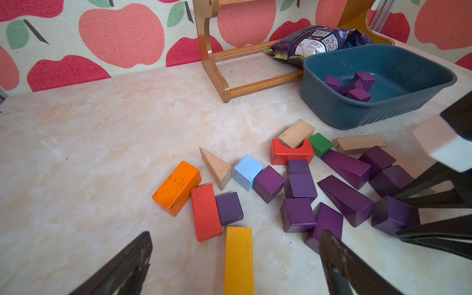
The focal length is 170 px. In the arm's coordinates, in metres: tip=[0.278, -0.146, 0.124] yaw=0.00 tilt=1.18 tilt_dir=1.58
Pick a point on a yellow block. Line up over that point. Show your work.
Yellow block: pixel (239, 260)
Going straight down, the gripper lands at: (234, 263)
Error right in the picture ≈ 0.005 m
Error up in the picture ≈ 0.003 m
Picture right, in the arm's axes = (cos(yaw), sin(yaw)) = (cos(0.00), sin(0.00)) = (1.000, 0.000)
Picture up, in the arm's axes = (-sin(yaw), cos(yaw)) = (0.000, 1.000)
Move = error right * picture right + error up * picture up = 0.005 * (1.000, 0.000) + 0.003 * (0.000, 1.000) = (0.005, 0.003) m
New position = tip + move = (0.278, -0.146) + (0.005, 0.003) = (0.283, -0.143) m
Distance to move = sqrt(0.005^2 + 0.003^2) = 0.006 m
Lined up already (within 0.02 m)? 0.006 < 0.02, so yes
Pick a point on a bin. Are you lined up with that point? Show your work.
Bin: pixel (357, 112)
Going straight down, the gripper lands at: (234, 263)
Error right in the picture ≈ 0.195 m
Error up in the picture ≈ 0.182 m
Picture right, in the arm's axes = (cos(yaw), sin(yaw)) = (cos(0.00), sin(0.00)) = (1.000, 0.000)
Picture up, in the arm's axes = (-sin(yaw), cos(yaw)) = (0.000, 1.000)
Move = error right * picture right + error up * picture up = 0.195 * (1.000, 0.000) + 0.182 * (0.000, 1.000) = (0.195, 0.182) m
New position = tip + move = (0.278, -0.146) + (0.195, 0.182) = (0.473, 0.036) m
Distance to move = sqrt(0.195^2 + 0.182^2) = 0.267 m
Lined up (within 0.02 m)? 0.267 >= 0.02, so no
